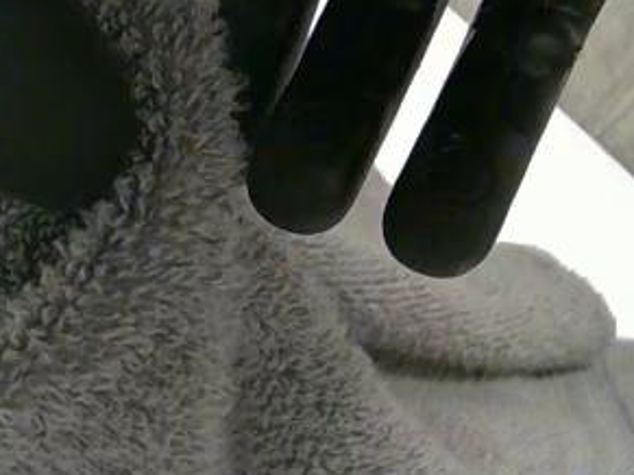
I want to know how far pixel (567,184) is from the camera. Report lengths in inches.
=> 23 in.
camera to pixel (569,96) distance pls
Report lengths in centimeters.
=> 70 cm.
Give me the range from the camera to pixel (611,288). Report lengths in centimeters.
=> 49 cm.
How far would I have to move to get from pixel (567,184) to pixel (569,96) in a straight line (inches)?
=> 6 in.
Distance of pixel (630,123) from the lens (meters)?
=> 0.67 m.
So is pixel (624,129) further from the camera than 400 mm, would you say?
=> Yes.
